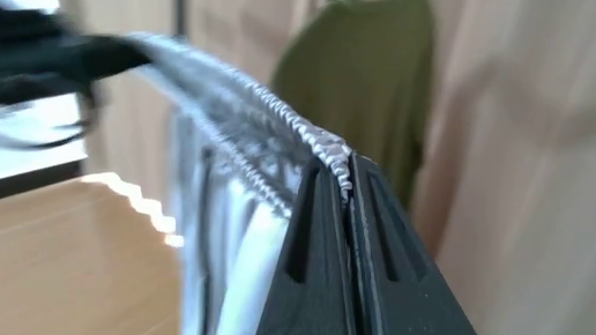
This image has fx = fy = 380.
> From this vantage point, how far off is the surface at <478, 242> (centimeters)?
70.1cm
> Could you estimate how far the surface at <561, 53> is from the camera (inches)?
21.0in
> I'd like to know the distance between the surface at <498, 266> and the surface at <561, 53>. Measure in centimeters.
39.1cm
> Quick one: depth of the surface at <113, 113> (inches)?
51.4in
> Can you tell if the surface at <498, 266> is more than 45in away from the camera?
No
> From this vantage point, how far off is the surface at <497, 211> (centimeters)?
66.3cm
